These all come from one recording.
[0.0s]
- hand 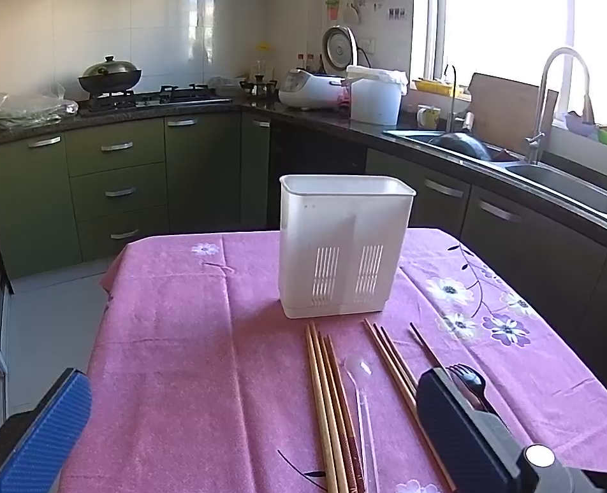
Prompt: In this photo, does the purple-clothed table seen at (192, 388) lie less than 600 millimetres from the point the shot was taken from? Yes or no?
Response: Yes.

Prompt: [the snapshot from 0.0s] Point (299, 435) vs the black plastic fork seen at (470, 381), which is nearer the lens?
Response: Point (299, 435).

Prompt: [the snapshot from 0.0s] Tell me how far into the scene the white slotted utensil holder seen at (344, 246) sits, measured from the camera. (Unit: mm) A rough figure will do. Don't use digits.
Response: Four hundred twenty-two millimetres.

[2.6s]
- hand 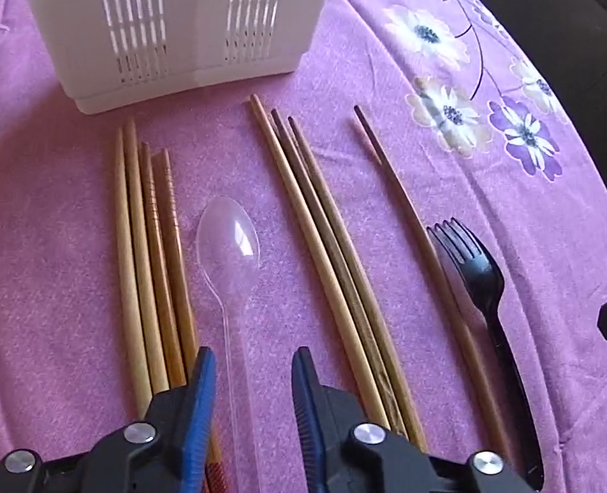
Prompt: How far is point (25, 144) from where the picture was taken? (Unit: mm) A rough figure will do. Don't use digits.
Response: One hundred sixty-six millimetres.

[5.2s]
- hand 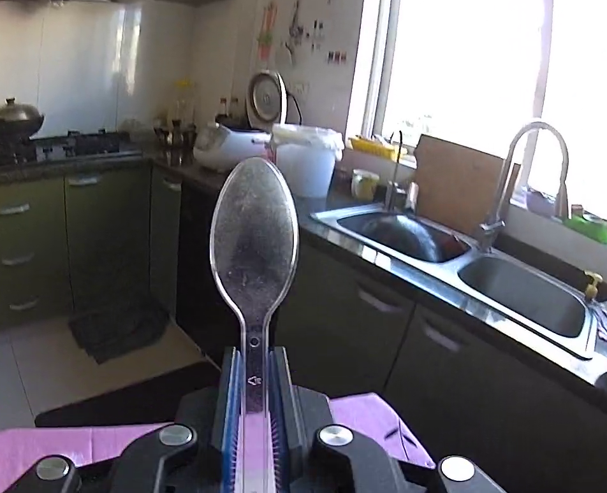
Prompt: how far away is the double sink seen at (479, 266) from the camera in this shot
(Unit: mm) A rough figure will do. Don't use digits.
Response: One thousand twenty-two millimetres.

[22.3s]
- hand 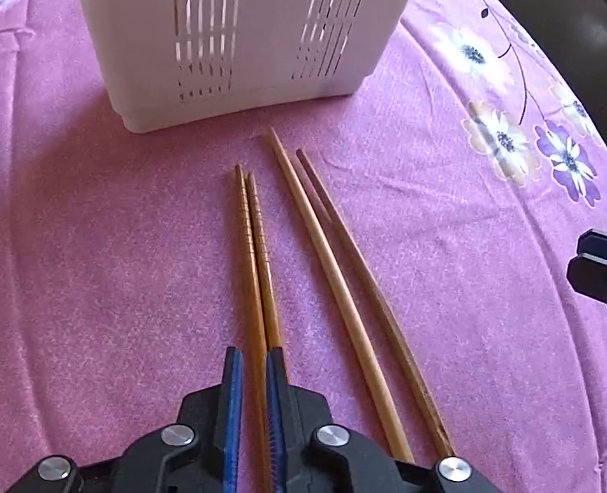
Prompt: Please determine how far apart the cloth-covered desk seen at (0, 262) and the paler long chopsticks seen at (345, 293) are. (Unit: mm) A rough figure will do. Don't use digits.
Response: One hundred fifty-four millimetres.

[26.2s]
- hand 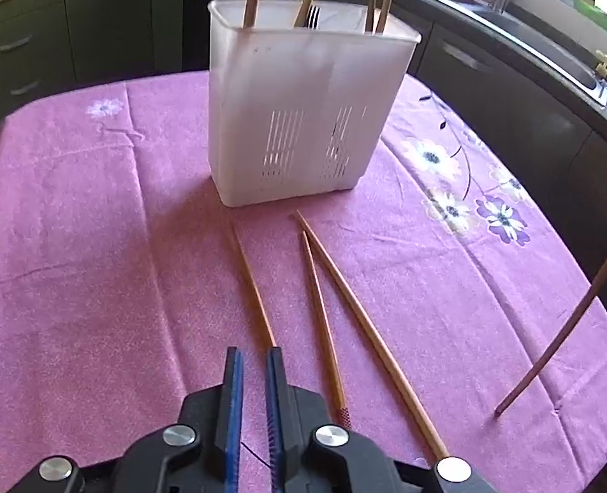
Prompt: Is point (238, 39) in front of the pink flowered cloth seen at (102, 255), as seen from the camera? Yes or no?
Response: Yes.

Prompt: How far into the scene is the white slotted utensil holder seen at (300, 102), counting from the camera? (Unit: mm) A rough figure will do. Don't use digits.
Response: Two hundred fifty-five millimetres.

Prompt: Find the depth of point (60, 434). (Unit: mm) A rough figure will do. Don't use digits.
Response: One hundred eighty-one millimetres.

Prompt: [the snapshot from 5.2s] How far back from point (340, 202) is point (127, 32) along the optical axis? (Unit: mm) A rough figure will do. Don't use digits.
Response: Four hundred thirty-one millimetres.

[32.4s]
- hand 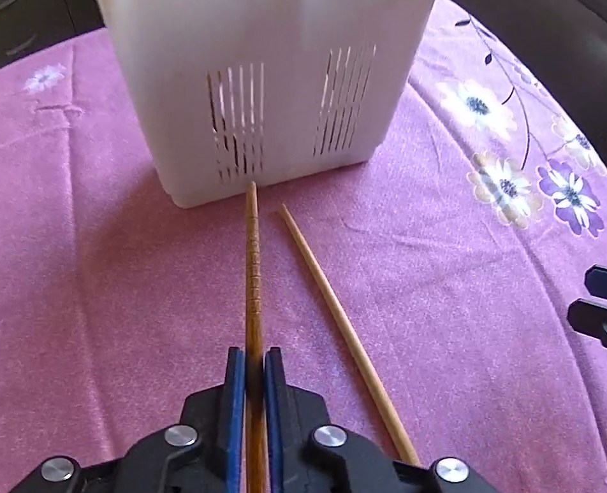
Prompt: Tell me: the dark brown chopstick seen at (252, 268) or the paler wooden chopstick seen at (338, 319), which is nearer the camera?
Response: The dark brown chopstick.

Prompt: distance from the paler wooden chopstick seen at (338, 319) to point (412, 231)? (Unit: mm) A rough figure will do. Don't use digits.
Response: Seventy-three millimetres.

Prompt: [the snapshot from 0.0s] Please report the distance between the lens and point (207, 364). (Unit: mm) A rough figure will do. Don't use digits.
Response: Three hundred seventy-five millimetres.

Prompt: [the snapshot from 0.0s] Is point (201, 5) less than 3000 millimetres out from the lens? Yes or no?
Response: Yes.

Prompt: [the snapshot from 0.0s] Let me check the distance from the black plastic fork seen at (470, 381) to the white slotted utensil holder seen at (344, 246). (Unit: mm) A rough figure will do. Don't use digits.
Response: Two hundred three millimetres.

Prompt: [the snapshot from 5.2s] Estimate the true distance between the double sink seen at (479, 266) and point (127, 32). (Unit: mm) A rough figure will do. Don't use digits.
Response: One thousand nine hundred ninety-three millimetres.

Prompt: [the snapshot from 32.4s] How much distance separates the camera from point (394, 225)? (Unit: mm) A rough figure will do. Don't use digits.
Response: Two hundred twenty-seven millimetres.

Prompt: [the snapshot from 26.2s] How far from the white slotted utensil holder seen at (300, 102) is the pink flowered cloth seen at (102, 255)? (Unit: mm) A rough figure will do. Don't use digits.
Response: One hundred eighty-two millimetres.

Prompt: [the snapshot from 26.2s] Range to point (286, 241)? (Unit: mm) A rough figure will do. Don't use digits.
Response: Three hundred ten millimetres.

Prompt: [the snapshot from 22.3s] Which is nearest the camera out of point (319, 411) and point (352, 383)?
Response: Point (319, 411).

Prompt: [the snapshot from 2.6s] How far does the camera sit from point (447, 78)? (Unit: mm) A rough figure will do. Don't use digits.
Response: Two hundred forty-nine millimetres.

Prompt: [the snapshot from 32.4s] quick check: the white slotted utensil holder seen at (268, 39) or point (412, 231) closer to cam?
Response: The white slotted utensil holder seen at (268, 39).

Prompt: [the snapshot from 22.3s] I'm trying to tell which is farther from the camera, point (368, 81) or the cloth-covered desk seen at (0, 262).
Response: Point (368, 81).

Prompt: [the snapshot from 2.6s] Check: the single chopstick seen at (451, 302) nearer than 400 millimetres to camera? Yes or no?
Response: Yes.

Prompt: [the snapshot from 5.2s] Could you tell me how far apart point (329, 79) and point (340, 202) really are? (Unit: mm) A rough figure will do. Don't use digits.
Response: Six hundred eight millimetres.

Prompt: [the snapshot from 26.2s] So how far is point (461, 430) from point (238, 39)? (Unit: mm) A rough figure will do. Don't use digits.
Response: Two hundred eighty-nine millimetres.

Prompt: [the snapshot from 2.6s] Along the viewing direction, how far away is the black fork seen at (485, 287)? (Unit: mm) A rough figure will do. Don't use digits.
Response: One hundred eighty-four millimetres.

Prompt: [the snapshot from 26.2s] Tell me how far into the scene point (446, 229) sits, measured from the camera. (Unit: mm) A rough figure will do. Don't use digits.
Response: Three hundred fifty-eight millimetres.

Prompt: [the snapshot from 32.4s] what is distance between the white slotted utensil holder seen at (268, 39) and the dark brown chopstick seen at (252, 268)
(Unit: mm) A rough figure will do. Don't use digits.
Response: Eighty-seven millimetres.

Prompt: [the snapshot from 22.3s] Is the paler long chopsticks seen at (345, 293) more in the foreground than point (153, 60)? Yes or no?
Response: No.

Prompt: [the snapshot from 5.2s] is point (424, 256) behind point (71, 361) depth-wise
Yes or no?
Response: No.

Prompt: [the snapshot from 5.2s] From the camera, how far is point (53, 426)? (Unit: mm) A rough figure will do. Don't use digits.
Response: One thousand sixty-nine millimetres.

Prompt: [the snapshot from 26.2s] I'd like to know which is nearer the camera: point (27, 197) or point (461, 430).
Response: Point (461, 430).

